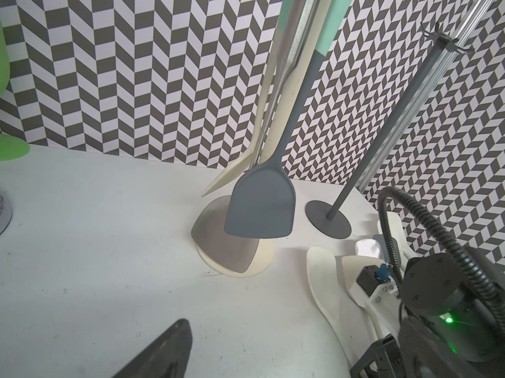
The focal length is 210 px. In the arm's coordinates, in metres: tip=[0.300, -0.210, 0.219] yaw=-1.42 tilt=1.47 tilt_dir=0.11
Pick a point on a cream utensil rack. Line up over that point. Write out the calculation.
Cream utensil rack: pixel (266, 259)
Going straight down, the gripper lands: below the image
Offset right in the image: about 0.053 m
Offset up in the image: about 0.220 m
Image right, in the arm's axes = (cos(yaw), sin(yaw)) = (cos(-1.42), sin(-1.42)) = (0.150, -0.989)
Image up, in the arm's axes = (-sin(yaw), cos(yaw)) = (0.989, 0.150)
Move = offset right * image right + offset up * image up = 0.053 * (0.150, -0.989) + 0.220 * (0.989, 0.150) = (0.226, -0.019) m
Goal = tip + move = (0.300, -0.210) + (0.226, -0.019) = (0.526, -0.229) m
Distance to move = sqrt(0.226^2 + (-0.019)^2) = 0.227 m
Lined up before the move (within 0.02 m)? 0.227 >= 0.02, so no
